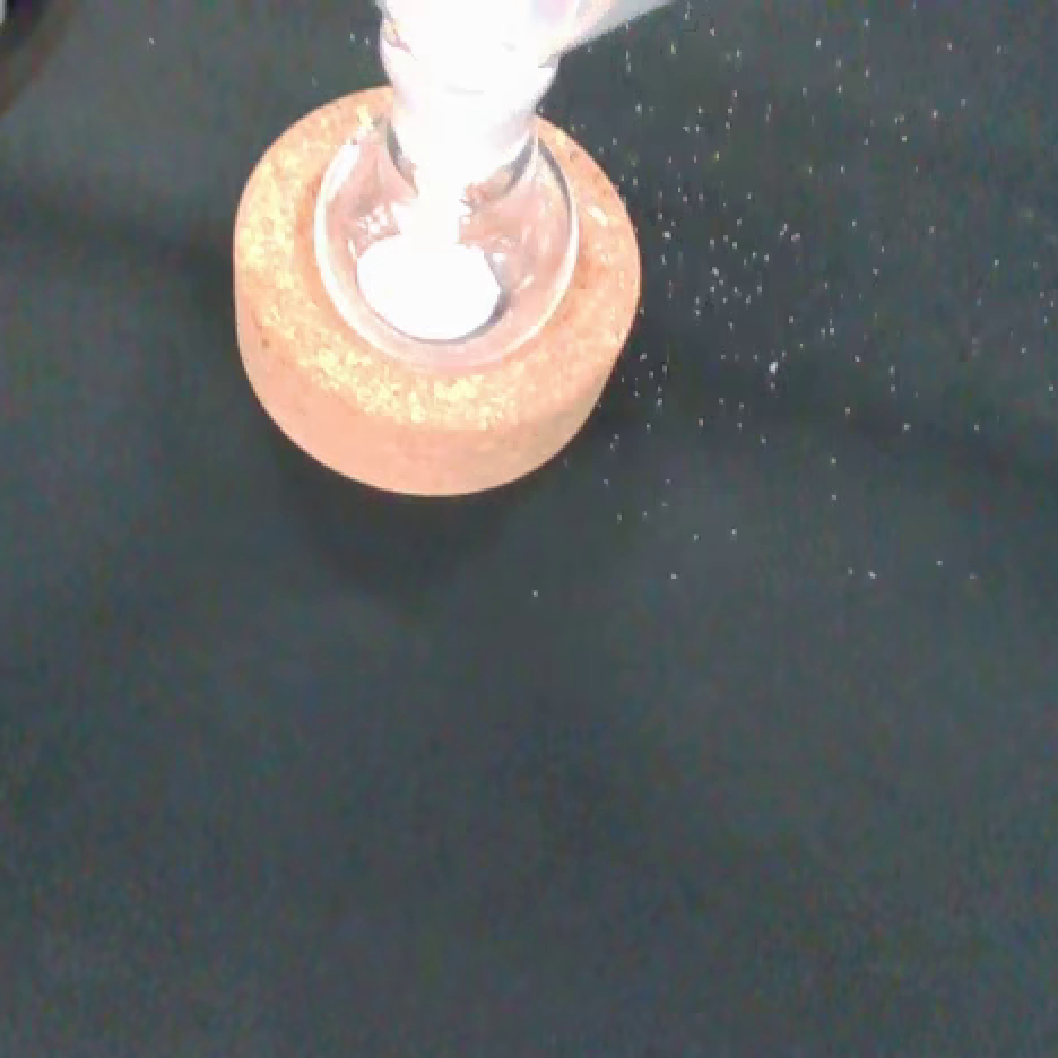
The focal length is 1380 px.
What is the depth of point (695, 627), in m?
0.276
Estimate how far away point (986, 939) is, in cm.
26.2
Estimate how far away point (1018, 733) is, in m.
0.279
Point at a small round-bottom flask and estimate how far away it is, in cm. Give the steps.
Pixel: (444, 213)
Edge pixels: (336, 157), (575, 247)
Size in pixels = sqrt((575 - 336)^2 + (247 - 157)^2) = 255 px
Physical size: about 4.8 cm
Depth = focal length * physical size / size in pixels = 1380 * 4.8 / 255 = 26.0 cm
